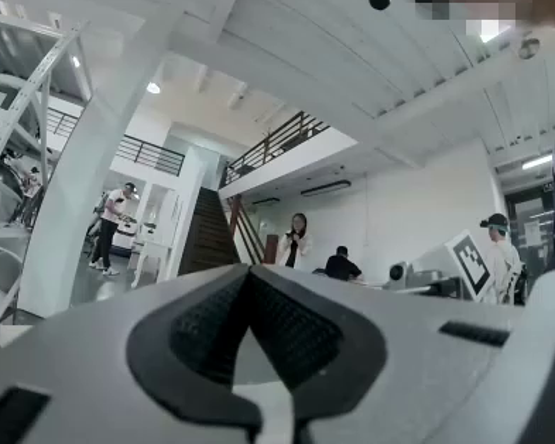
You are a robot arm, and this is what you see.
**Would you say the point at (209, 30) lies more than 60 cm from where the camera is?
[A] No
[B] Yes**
B

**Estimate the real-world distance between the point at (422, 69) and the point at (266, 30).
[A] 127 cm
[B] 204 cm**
A

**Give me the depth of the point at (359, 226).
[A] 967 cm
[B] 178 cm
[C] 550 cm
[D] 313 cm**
D

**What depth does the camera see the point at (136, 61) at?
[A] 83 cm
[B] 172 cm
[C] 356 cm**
A

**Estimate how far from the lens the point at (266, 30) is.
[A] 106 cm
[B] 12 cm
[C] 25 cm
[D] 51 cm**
A

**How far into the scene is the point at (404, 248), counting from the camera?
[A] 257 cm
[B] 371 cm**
A

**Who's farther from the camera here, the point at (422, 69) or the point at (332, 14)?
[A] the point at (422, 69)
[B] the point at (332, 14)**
A

